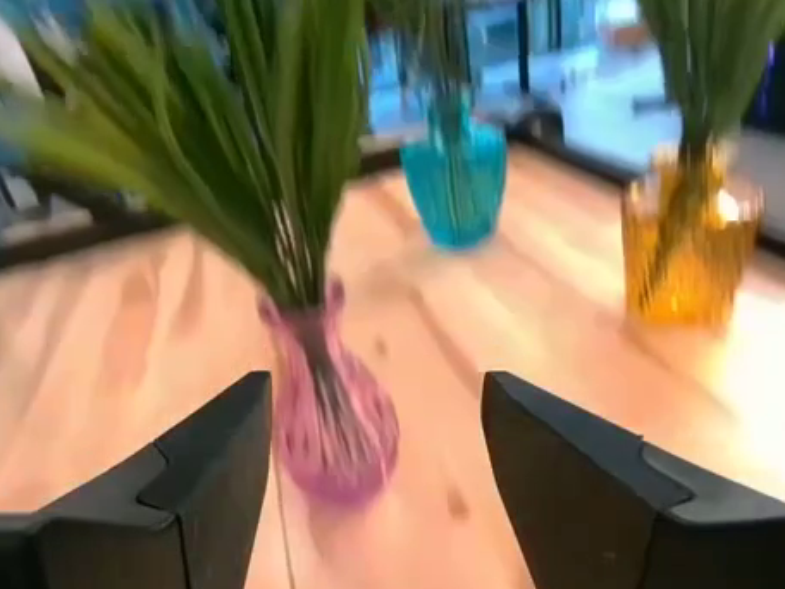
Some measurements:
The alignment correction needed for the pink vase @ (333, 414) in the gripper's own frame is 13mm to the left and 73mm down.
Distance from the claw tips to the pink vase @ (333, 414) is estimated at 135mm.
